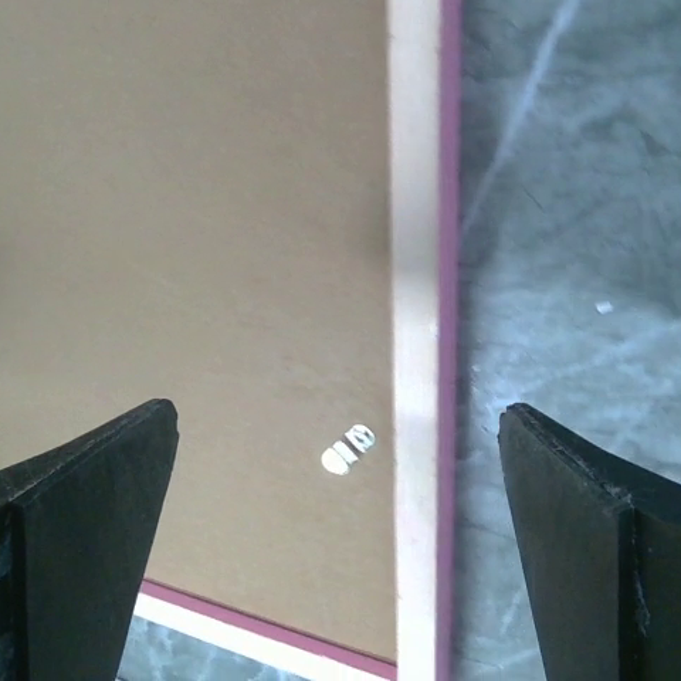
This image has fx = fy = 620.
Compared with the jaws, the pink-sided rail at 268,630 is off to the left.
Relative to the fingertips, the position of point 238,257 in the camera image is higher.
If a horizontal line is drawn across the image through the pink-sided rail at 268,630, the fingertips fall above it.
